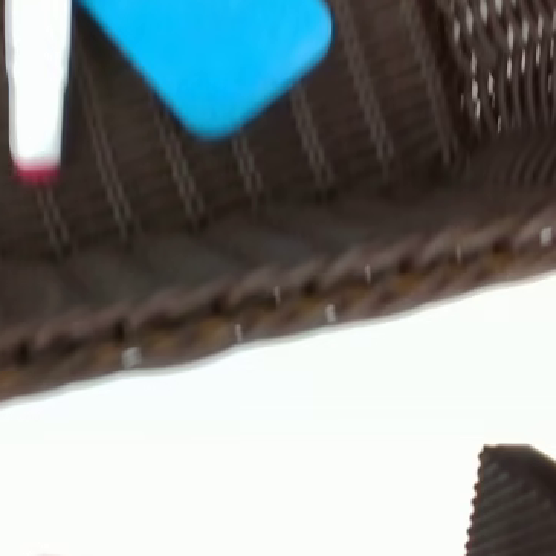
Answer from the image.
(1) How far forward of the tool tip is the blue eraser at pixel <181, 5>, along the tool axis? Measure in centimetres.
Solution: 15.3 centimetres.
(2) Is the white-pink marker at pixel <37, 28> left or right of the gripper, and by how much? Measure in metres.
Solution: 0.032 metres to the left.
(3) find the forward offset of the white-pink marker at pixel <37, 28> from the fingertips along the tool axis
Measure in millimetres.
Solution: 143 millimetres.
